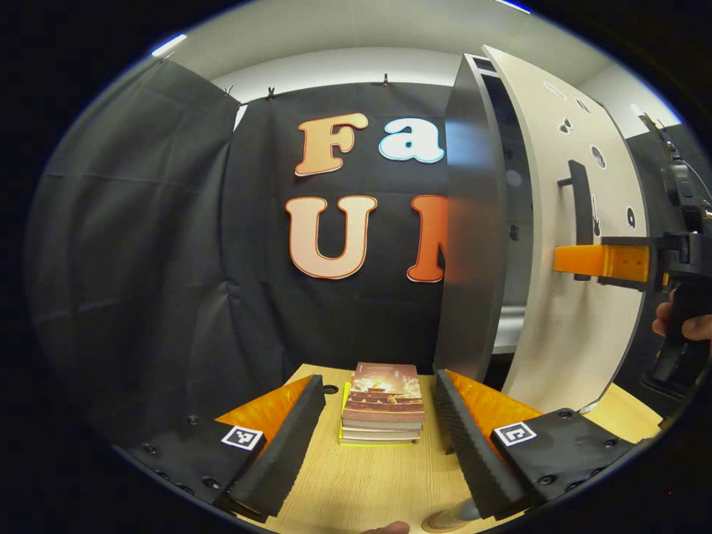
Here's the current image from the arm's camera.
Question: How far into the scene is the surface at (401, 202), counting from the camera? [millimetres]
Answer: roughly 738 millimetres

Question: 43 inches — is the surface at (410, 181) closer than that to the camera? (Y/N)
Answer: Y

